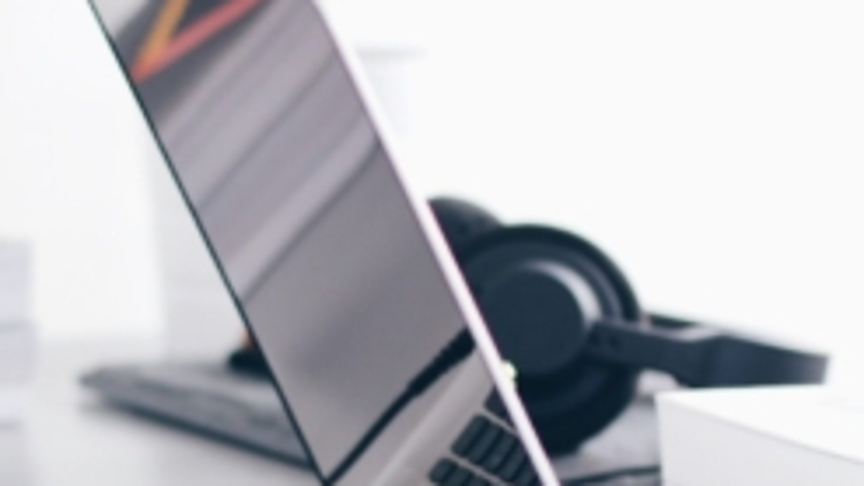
Can you tell how far the black over-ear headphone is from the camera in feet? Just the number. 5.6
Length of the straight line joining the spot at column 480, row 256 and the spot at column 823, row 166 in feet? Just the number. 2.7
Find the real distance, not the image one, between the black over-ear headphone @ column 592, row 326 and the spot at column 690, row 50. [feet] Just the number. 3.0
What's the range from the camera to the spot at column 823, row 249 in feet? Just the number. 8.3
How far is the spot at column 480, row 256 from where the picture was taken in feet? Just the number. 5.8
Compute the depth of the spot at column 690, row 50 in camera coordinates. [feet] Just the number. 8.5
